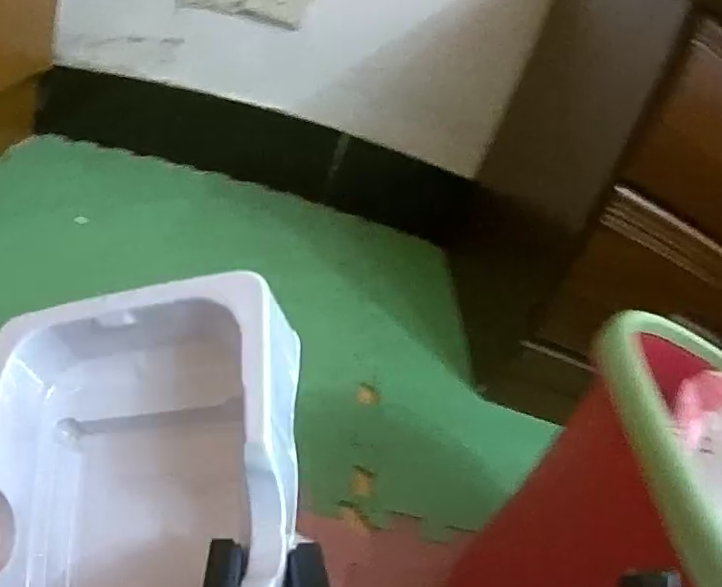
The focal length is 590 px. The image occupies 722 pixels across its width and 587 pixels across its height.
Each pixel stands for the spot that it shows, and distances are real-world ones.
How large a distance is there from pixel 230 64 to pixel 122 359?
2.489 ft

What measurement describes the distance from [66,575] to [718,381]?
391 mm

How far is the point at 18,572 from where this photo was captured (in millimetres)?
111

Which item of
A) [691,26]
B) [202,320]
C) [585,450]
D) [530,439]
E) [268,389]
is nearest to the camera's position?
[268,389]

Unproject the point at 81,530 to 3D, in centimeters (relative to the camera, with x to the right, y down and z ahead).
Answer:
(-6.8, 5.7, 12.4)

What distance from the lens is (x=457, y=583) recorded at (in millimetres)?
399

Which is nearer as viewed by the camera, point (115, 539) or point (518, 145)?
point (115, 539)

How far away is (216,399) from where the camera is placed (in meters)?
0.14

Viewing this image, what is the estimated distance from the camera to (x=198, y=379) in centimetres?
13.9

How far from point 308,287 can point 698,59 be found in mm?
509

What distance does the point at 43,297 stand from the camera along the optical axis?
531 mm

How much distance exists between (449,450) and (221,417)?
46.6cm

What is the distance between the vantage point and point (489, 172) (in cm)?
83.4

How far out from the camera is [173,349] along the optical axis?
0.14 m

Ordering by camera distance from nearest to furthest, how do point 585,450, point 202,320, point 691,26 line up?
point 202,320 < point 585,450 < point 691,26

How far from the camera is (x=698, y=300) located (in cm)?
57.5

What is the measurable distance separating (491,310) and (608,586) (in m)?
0.46

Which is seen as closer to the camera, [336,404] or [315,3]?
[336,404]

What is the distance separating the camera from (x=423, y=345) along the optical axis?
703mm

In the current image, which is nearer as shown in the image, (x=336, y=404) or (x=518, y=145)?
(x=336, y=404)

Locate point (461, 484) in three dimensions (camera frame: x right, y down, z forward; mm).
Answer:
(100, 178, 538)

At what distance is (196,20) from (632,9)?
573 millimetres

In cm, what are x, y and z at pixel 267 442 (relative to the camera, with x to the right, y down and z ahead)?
(-1.7, 2.8, 10.5)
